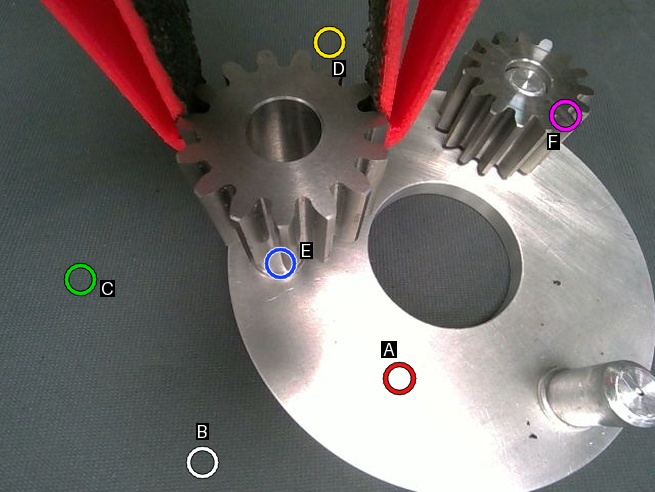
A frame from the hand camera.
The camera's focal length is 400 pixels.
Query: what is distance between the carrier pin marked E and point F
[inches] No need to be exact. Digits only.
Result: 4
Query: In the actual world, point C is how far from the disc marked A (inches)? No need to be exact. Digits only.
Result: 4
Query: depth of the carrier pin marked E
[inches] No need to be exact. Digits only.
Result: 4
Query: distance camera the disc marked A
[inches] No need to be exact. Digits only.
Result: 4
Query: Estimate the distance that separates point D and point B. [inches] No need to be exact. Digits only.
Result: 6
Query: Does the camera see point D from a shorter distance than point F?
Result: No
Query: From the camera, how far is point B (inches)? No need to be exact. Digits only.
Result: 4
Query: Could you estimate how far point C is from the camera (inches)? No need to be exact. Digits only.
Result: 5
